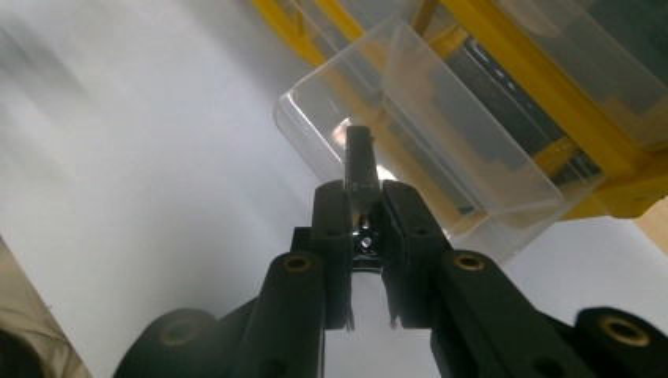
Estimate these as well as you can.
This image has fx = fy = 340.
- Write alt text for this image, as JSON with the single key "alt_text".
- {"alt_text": "A black robotic gripper in front of an open clear plastic drawer in a yellow-framed organizer on a white surface"}
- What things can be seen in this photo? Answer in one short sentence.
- A black gripper holding a small dark object, a yellow frame with clear plastic drawers, and a white surface.
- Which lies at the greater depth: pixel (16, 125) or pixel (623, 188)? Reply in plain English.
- Comparing how far pixel (16, 125) and pixel (623, 188) are from the camera, the farther is pixel (16, 125).
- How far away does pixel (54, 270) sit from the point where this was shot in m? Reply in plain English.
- Pixel (54, 270) is at a depth of 0.328m.
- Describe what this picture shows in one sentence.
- Seen from above, a black gripper with a dark piece between its jaws reaches over a transparent drawer pulled out of a yellow-framed unit on a white surface.
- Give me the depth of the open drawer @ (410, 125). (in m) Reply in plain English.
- The depth of the open drawer @ (410, 125) is 0.252m.
